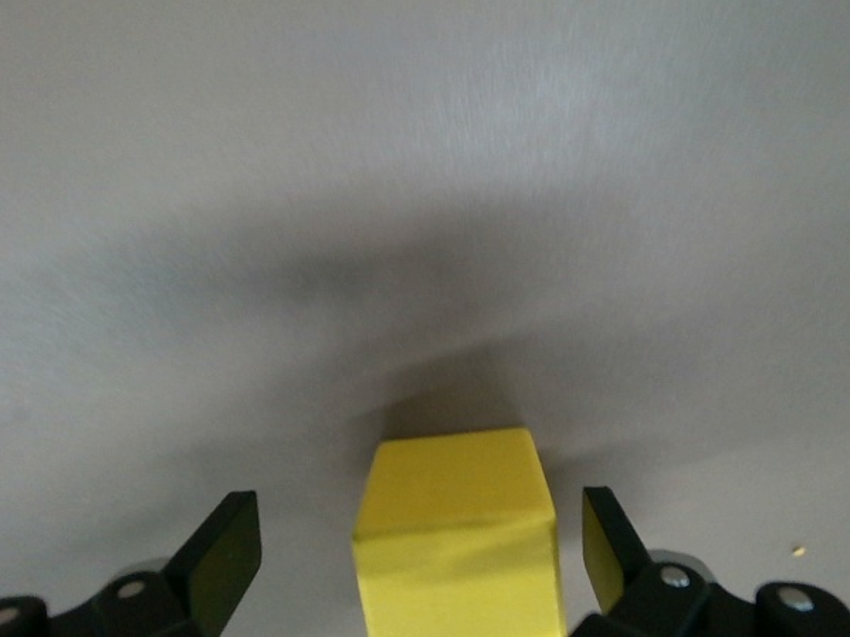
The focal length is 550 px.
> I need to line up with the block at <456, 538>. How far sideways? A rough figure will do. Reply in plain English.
With respect to the gripper tips, the lateral displacement of the block at <456, 538> is 1 centimeter to the right.
